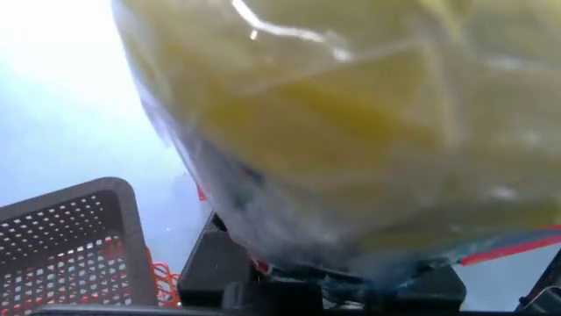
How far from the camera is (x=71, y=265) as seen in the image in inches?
13.91

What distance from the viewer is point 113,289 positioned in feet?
1.13

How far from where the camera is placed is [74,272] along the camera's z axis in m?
0.35

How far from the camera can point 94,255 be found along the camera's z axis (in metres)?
0.36

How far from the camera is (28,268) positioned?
0.35 metres

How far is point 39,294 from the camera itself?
1.111ft
